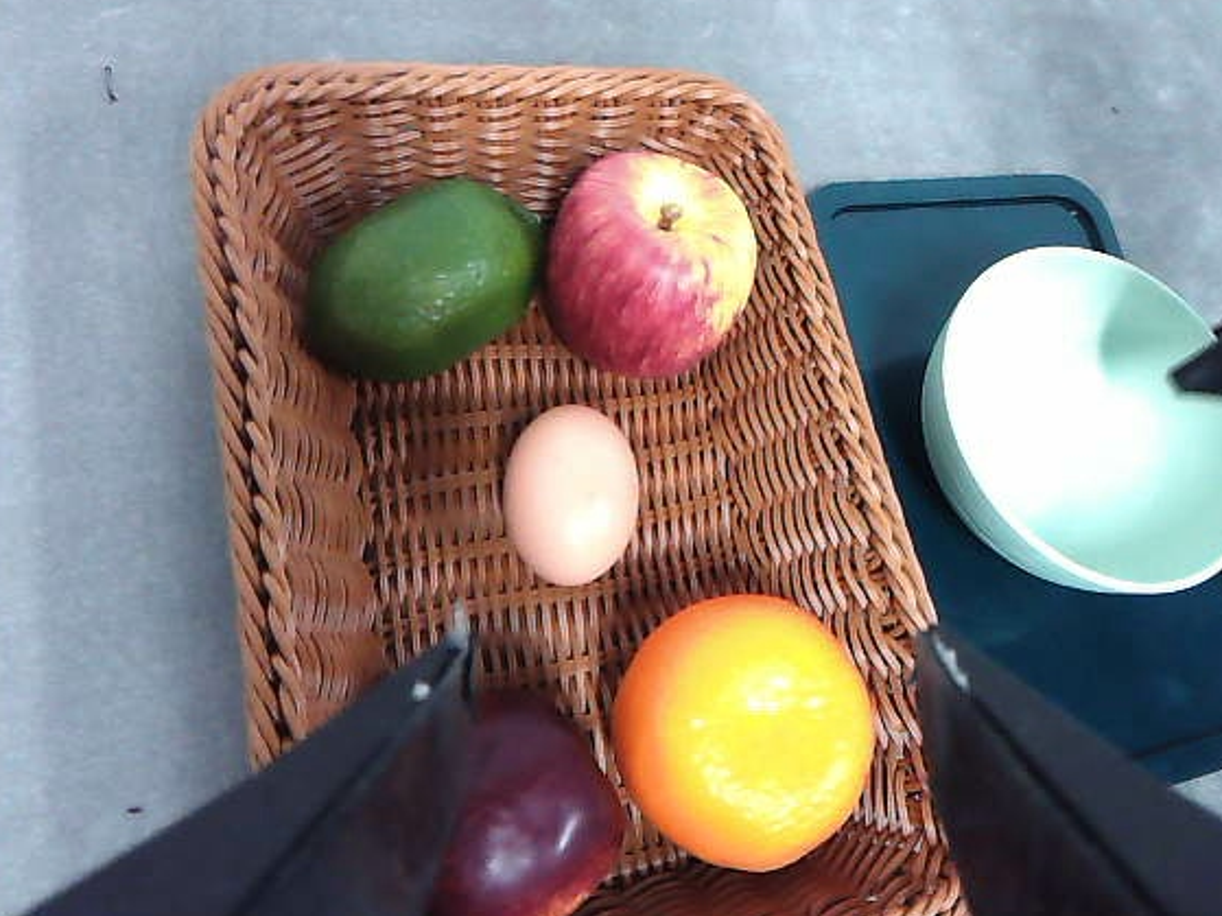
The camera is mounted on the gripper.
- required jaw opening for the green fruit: 51 millimeters
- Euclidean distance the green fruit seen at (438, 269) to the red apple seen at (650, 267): 65 millimeters
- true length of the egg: 59 millimeters
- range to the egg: 312 millimeters
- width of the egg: 42 millimeters
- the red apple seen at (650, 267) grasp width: 68 millimeters
